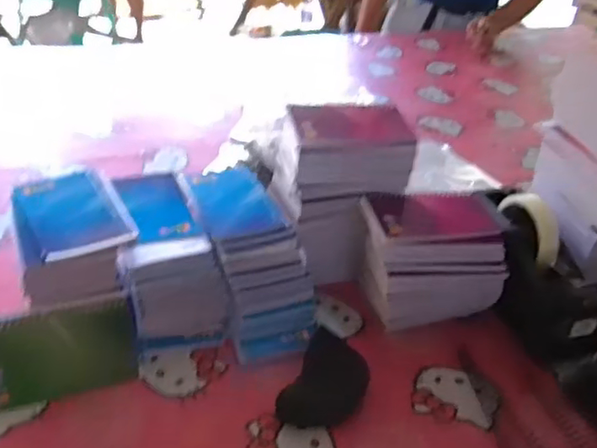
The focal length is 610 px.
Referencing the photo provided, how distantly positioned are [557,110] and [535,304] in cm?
23.1

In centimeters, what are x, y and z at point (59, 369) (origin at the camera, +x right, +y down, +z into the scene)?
(-21.6, 13.1, 55.5)

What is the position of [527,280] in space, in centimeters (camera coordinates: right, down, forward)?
(24.6, 6.0, 64.5)

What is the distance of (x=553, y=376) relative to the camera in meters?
0.616

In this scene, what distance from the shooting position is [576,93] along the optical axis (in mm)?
665

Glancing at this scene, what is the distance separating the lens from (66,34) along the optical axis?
8.128ft

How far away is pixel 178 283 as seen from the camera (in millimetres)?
603

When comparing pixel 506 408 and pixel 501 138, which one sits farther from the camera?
pixel 501 138

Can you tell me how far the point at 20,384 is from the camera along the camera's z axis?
0.542 meters

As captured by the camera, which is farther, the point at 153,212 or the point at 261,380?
the point at 153,212

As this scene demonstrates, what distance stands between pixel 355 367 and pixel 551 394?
0.657 feet

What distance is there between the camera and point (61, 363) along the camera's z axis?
1.825 feet

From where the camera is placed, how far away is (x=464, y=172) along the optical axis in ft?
3.057

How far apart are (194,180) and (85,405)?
0.266 metres

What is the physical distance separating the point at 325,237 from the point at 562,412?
30.2cm

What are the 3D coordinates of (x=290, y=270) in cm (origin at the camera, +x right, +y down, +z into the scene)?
(-0.9, 4.9, 63.6)

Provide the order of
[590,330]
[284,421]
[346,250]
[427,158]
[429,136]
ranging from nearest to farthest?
1. [284,421]
2. [590,330]
3. [346,250]
4. [427,158]
5. [429,136]

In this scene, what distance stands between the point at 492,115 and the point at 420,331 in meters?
0.639

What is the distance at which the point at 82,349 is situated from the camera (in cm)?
56.3

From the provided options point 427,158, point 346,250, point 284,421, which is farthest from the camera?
point 427,158

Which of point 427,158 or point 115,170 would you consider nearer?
point 115,170

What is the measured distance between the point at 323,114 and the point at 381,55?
759mm

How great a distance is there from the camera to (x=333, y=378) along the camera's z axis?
0.571 meters
